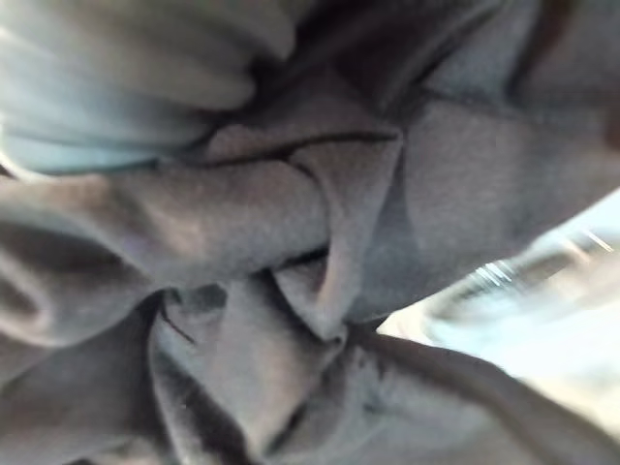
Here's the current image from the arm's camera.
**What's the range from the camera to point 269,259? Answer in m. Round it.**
0.07 m

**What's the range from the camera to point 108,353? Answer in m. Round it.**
0.08 m

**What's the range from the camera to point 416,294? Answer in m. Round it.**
0.09 m

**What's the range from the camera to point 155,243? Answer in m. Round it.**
0.06 m

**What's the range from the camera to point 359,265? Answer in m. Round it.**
0.07 m

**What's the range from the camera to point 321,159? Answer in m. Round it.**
0.07 m

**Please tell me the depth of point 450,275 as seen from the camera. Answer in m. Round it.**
0.09 m

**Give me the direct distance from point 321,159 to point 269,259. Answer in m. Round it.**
0.03 m

